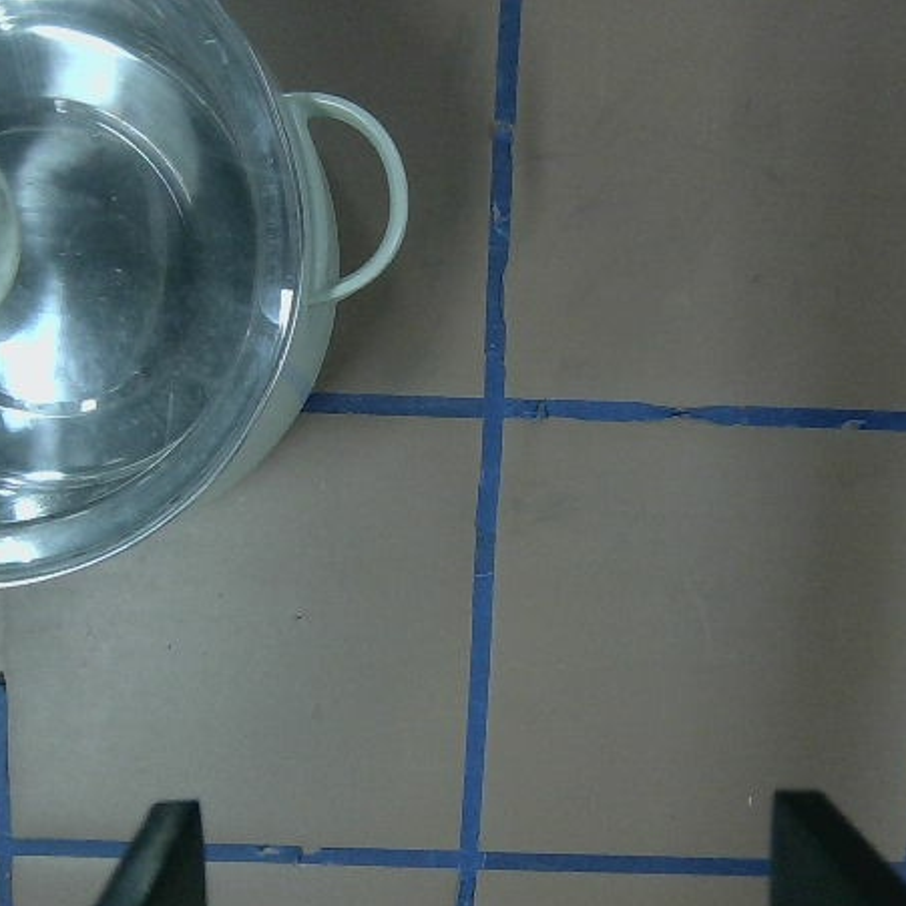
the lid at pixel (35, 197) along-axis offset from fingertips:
250 millimeters.
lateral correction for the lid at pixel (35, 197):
Left.
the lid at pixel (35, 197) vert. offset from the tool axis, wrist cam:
Up: 155 millimeters.
